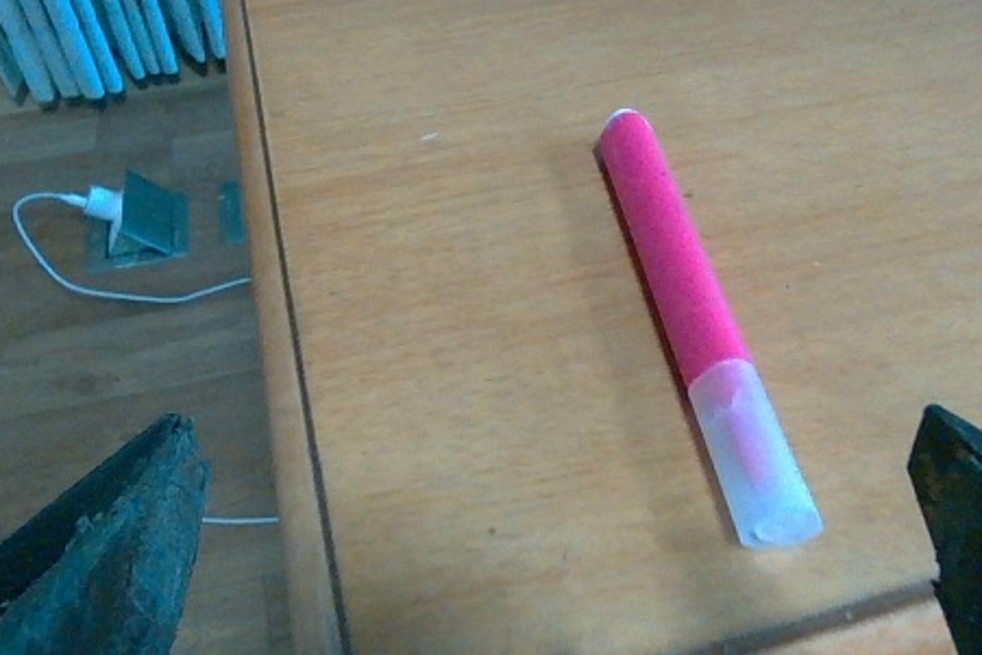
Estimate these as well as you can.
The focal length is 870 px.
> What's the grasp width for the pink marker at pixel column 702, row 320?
That'd be about 1.6 cm.
